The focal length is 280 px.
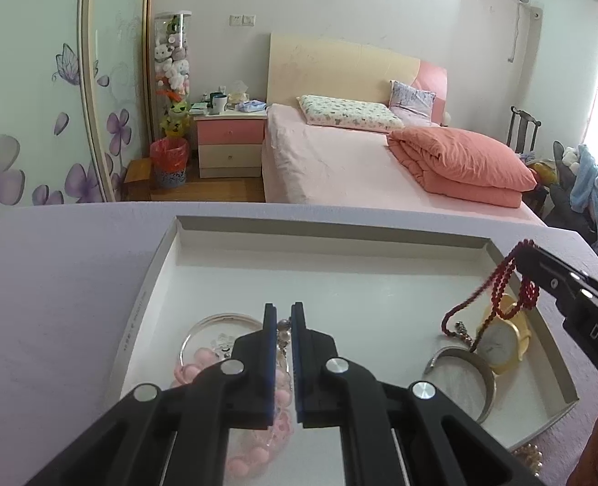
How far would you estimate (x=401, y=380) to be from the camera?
16.8 centimetres

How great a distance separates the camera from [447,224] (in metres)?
0.34

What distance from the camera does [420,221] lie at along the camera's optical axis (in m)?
0.33

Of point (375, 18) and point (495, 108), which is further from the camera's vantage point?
point (495, 108)

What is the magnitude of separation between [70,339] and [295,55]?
2.03 m

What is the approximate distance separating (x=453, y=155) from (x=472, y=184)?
0.17 meters

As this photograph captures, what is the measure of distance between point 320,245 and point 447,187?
1.07 m

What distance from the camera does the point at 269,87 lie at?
1753 mm

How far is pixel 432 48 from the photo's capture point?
1.72 m

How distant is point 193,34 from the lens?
1.45 m

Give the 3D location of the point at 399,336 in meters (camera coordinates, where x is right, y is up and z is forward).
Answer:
(0.077, -0.071, 0.196)

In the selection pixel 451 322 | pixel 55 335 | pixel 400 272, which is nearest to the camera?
pixel 55 335

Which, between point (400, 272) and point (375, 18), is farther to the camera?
point (375, 18)

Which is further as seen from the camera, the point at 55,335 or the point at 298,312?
the point at 55,335

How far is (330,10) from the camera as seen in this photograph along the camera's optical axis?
1.49 meters

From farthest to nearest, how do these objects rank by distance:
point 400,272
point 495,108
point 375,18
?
point 495,108
point 375,18
point 400,272

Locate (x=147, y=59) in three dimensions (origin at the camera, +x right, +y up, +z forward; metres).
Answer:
(-1.025, 1.276, 1.419)

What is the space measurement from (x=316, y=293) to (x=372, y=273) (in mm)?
59

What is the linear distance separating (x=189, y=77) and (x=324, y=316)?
80.92 inches

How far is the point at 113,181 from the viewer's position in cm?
127.9

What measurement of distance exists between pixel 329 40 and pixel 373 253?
6.496 feet

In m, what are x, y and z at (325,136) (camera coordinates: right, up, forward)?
(0.147, 0.571, 1.437)

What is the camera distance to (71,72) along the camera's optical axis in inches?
28.19
